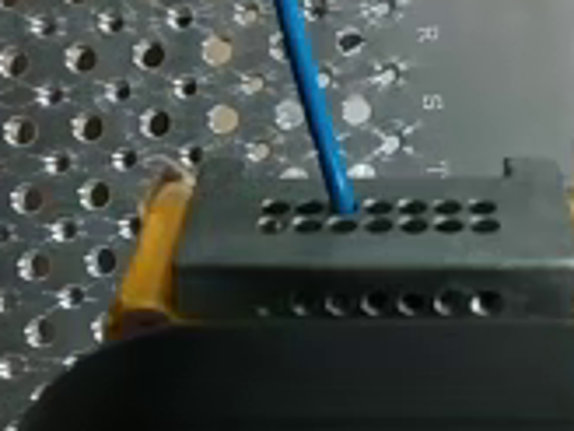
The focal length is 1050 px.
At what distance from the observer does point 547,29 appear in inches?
12.32

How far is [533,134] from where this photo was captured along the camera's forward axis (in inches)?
12.32

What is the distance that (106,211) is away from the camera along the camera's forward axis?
31.8 cm

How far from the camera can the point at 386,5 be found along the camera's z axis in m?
0.315

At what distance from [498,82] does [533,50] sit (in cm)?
1.4

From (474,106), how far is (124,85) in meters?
0.105

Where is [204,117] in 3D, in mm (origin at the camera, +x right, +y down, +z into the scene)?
(-24, -29, 317)

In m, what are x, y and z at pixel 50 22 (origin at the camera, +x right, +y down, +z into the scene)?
(-0.070, -0.057, 0.321)

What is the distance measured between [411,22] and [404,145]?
0.036m

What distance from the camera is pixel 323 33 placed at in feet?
1.035

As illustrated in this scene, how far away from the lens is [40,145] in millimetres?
319

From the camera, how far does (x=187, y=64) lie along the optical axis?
0.317 m

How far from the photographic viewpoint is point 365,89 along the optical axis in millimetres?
315

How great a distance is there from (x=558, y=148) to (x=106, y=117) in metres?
0.135

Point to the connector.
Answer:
(376,222)
